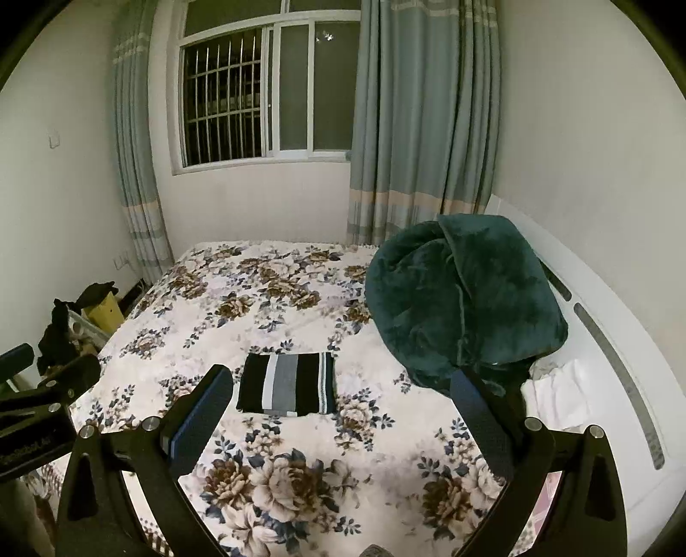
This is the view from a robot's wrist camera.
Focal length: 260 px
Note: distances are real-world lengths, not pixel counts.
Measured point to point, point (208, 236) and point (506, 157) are 2051 millimeters apart.
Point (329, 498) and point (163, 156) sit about 2161 millimeters from each other.
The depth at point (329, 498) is 493 millimeters.
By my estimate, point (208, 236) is 1779 millimeters from the camera.
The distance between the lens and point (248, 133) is 1490 millimeters.
